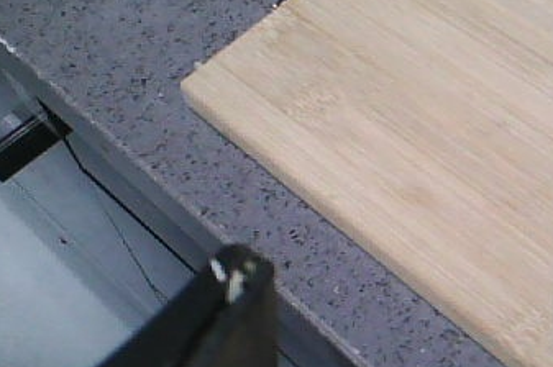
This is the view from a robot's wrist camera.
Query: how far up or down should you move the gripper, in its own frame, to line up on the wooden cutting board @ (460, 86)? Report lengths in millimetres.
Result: Down by 62 mm
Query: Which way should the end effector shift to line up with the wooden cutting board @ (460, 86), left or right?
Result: Right
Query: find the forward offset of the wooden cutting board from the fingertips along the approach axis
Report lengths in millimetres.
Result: 244 mm
